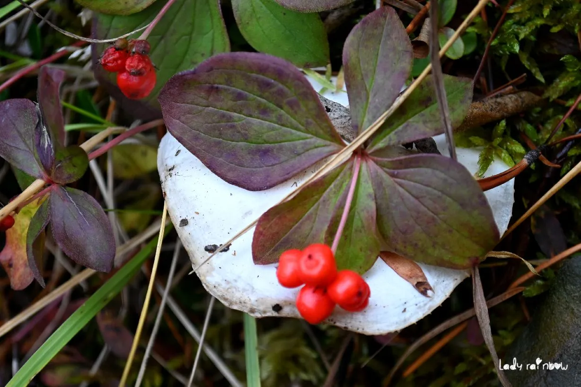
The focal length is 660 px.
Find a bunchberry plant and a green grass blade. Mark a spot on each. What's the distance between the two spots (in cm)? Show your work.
Bunchberry plant: pixel (300, 135), depth ≈ 15.3 cm
Green grass blade: pixel (82, 317), depth ≈ 18.8 cm
Difference across the image ≈ 7.9 cm
Depth difference = 18.8 - 15.3 = 3.5 cm
Total distance = sqrt(difference across the image^2 + depth difference^2) = sqrt(7.9^2 + 3.5^2) = 8.6 cm
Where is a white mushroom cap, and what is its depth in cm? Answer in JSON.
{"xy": [262, 283], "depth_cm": 15.6}
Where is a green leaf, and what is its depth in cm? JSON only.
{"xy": [248, 118], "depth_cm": 15.4}
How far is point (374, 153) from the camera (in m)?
0.153
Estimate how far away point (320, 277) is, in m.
0.136
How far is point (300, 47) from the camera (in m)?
0.176
